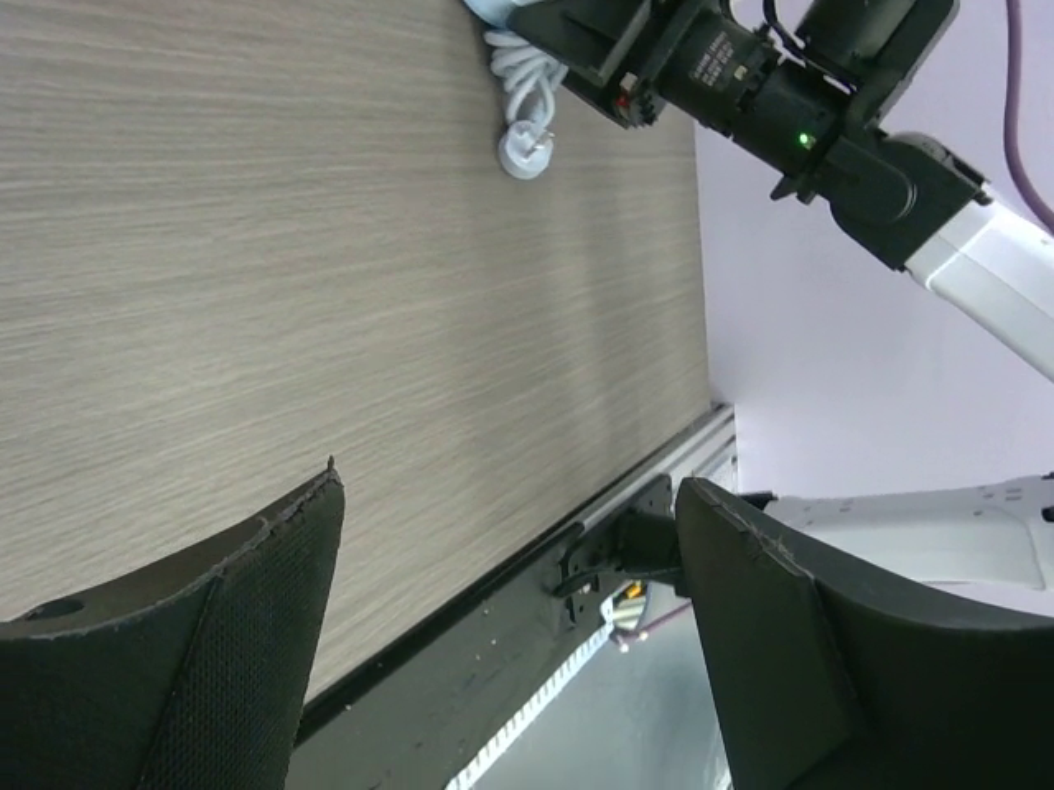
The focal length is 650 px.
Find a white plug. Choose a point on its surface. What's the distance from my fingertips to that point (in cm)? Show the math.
Where the fingertips would meet: at (514, 478), depth ~ 14.9 cm
White plug: at (524, 148), depth ~ 46.0 cm
Forward = object depth - fingertip depth = 46.0 - 14.9 = 31.1 cm
Right of the fingertips ~ 0.0 cm
Down from the fingertips ~ -19.6 cm
Straight-line distance = sqrt(forward**2 + right**2 + down**2) = sqrt(31.1**2 + 0.0**2 + (-19.6)**2) = 36.8 cm
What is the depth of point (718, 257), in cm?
80.5
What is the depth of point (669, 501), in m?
0.695
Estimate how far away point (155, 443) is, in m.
0.285
